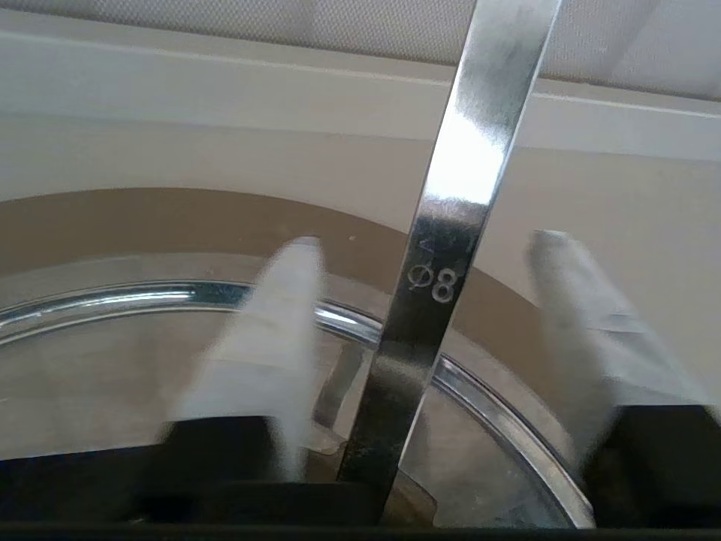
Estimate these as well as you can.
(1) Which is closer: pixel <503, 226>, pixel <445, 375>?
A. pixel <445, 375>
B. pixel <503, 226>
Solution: A.
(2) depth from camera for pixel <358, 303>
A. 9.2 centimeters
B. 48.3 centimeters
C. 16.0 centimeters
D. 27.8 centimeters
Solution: C.
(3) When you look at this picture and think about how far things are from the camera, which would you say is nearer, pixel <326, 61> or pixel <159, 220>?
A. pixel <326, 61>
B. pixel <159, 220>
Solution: B.
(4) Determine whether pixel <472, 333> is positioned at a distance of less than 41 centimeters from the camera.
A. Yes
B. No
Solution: A.
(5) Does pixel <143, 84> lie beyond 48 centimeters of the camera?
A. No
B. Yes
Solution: A.
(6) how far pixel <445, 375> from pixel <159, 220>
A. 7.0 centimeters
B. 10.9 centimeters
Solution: B.
